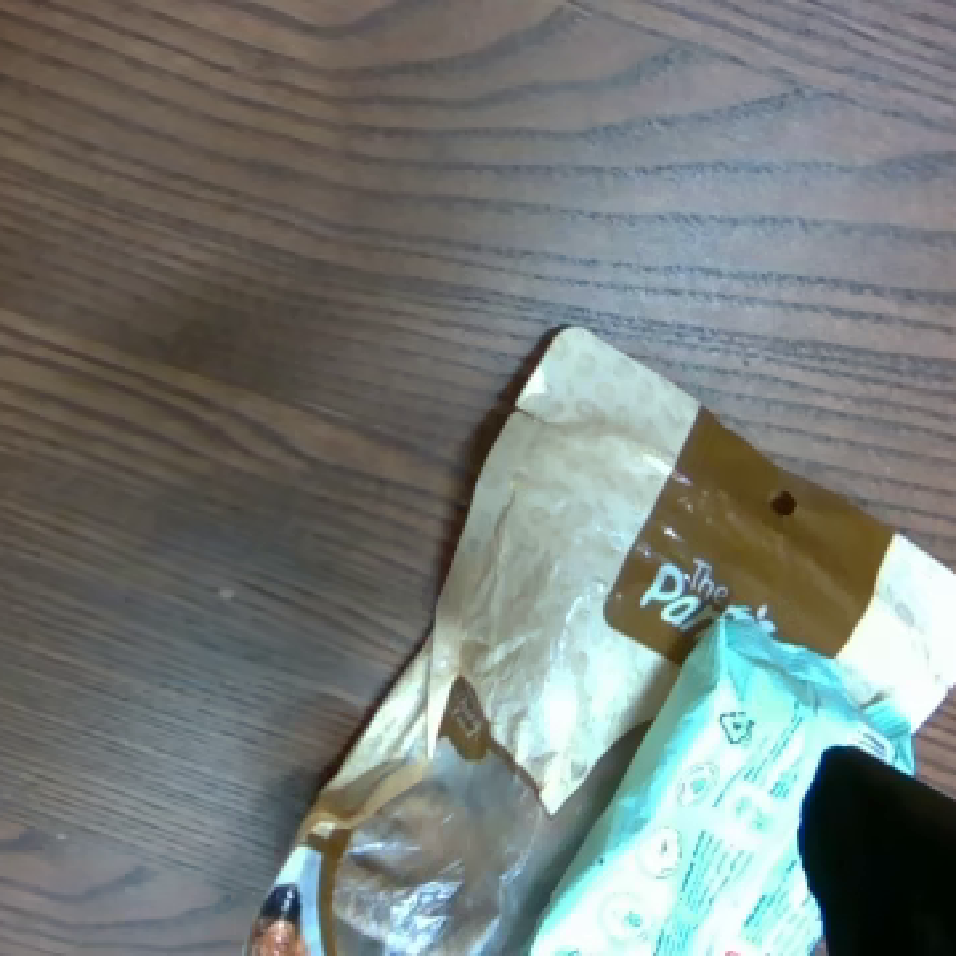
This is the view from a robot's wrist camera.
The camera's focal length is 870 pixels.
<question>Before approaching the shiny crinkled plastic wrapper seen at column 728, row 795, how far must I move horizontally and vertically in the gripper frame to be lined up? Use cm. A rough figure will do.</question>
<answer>right: 9 cm, then down: 9 cm</answer>
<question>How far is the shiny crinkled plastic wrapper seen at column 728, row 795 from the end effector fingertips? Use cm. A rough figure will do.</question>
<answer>15 cm</answer>
